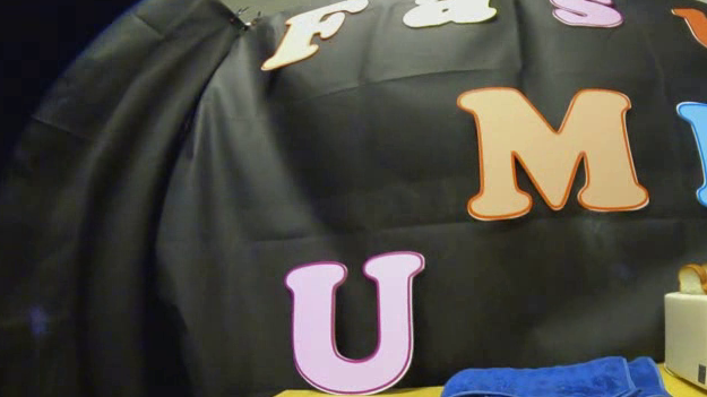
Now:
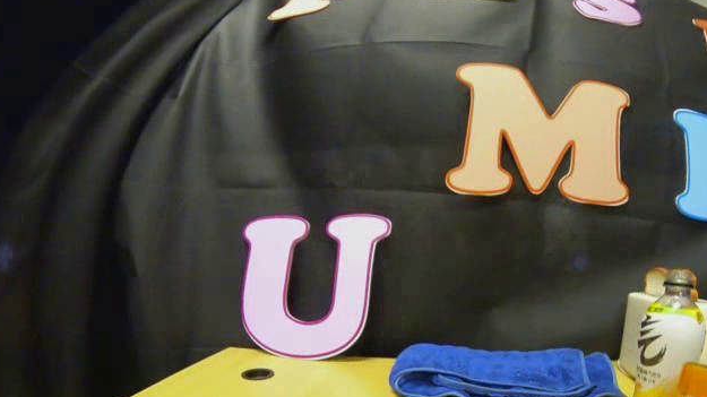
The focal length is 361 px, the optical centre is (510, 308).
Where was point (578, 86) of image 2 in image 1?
[577, 96]
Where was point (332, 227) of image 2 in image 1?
[368, 268]
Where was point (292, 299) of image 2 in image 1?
[340, 339]
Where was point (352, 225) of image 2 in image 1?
[387, 264]
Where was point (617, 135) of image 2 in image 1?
[625, 139]
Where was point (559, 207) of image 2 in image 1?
[582, 219]
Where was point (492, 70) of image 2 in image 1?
[491, 94]
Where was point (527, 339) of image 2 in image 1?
[573, 353]
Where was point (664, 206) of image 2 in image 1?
[686, 202]
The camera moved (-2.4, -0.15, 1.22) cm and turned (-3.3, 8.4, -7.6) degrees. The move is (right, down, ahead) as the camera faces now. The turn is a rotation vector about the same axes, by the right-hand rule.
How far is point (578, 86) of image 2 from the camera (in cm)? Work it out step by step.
In image 1: (577, 96)
Lens distortion: too large to triangulate
Estimated depth ≈ 57.1 cm
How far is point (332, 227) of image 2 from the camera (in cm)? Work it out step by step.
In image 1: (368, 268)
Lens distortion: too large to triangulate
Estimated depth ≈ 59.1 cm
